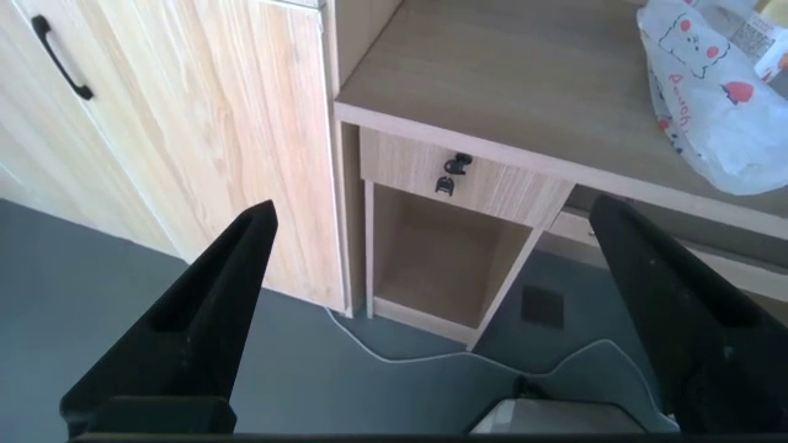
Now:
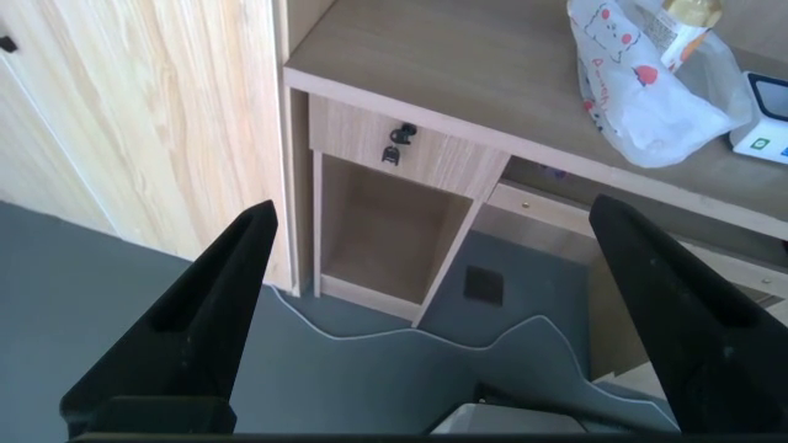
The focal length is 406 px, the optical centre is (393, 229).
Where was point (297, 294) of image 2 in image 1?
[350, 316]
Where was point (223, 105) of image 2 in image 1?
[276, 139]
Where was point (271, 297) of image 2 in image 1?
[324, 318]
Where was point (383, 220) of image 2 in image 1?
[435, 240]
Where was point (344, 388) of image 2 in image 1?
[397, 413]
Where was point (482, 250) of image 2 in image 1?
[539, 268]
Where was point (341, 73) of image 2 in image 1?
[392, 104]
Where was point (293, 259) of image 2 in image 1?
[346, 282]
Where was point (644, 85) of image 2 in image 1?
[736, 103]
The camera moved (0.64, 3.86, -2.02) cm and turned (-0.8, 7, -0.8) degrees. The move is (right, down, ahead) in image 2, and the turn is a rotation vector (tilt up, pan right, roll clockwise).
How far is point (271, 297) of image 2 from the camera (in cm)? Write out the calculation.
Match in image 1: (324, 318)
Lens distortion: small
Corrected for the turn = (324, 318) rotated by (0.8, -7, 0.8) degrees = (271, 313)
Shift in y = 313 - 297 = 16 px
Pixels from centre = 313 - 229 = 84 px
Depth = (focal length * move down - pixels from centre * move ahead) / shift = (406 * 3.86 - 84 * (-2.02)) / 16 = (1567.16 - (-169.68)) / 16 = 1736.84 / 16 = 108.6 cm
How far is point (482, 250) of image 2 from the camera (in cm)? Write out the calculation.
Match in image 1: (539, 268)
Lens distortion: small
Corrected for the turn = (539, 268) rotated by (0.8, -7, 0.8) degrees = (484, 263)
Shift in y = 263 - 250 = 13 px
Pixels from centre = 263 - 229 = 34 px
Depth = (focal length * move down - pixels from centre * move ahead) / shift = (406 * 3.86 - 34 * (-2.02)) / 13 = (1567.16 - (-68.68)) / 13 = 1635.84 / 13 = 125.8 cm
